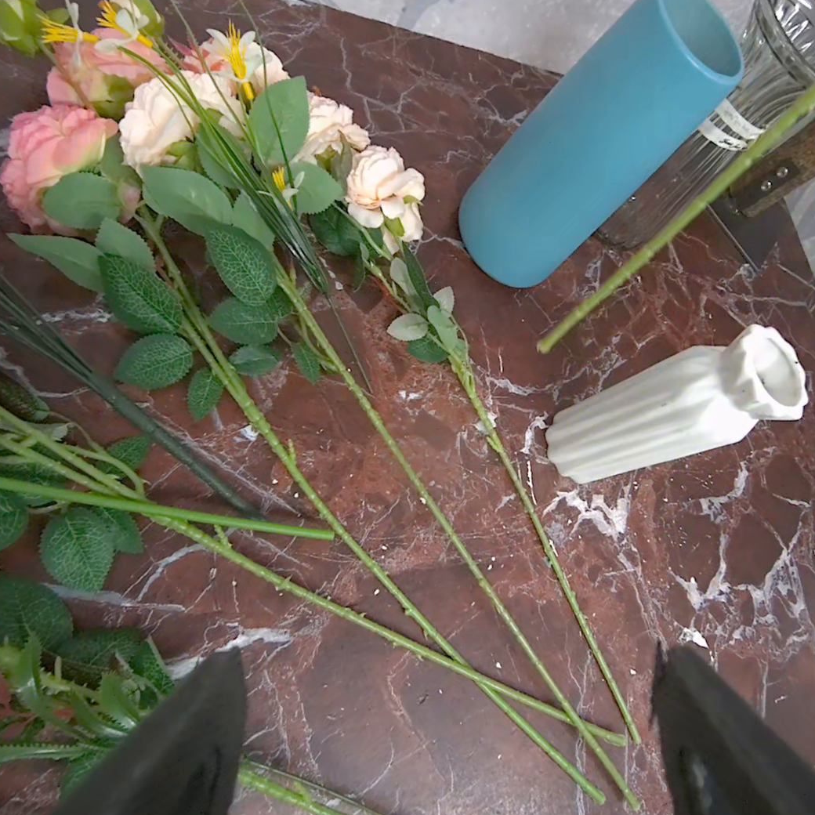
**Question:** How far do I need to slide sideways to line up with the blue vase near x=588, y=137? In millimetres, please.
**Answer:** right by 88 millimetres

**Question:** Would moving the gripper 90 millimetres in its pointing direction leave it still before the white ribbed vase near x=679, y=407? (yes/no)
**Answer:** yes

**Question:** Is the white ribbed vase near x=679, y=407 found on the right side of the jaws from the camera's view? (yes/no)
**Answer:** yes

**Question:** How far must the jaws travel forward to reach the level of the blue vase near x=588, y=137? In millimetres, please.
**Answer:** 299 millimetres

